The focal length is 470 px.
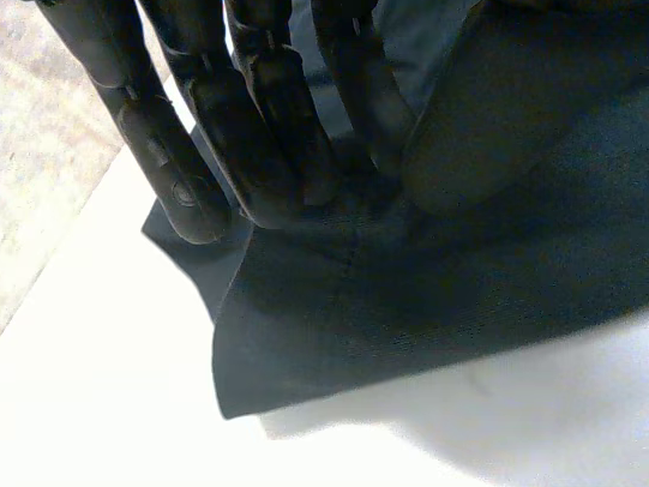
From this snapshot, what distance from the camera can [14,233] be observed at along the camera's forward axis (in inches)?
19.51

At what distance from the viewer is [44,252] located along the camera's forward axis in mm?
515

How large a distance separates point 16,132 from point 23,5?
5.28 inches

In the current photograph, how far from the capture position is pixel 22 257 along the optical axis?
0.501 meters

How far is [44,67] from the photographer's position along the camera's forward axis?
50.3 centimetres

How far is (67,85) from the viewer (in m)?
0.518

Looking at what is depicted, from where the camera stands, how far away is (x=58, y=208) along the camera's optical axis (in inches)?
20.53

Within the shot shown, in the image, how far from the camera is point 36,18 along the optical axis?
1.621 ft

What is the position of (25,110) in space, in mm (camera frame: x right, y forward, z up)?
(-318, 494, 141)

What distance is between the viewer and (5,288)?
0.493m

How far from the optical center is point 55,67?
50.9 centimetres

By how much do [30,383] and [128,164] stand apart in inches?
9.22

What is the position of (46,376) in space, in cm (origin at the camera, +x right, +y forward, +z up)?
(-22.0, 37.2, -10.5)

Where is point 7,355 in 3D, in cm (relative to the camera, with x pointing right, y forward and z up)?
(-30.4, 45.0, -10.8)
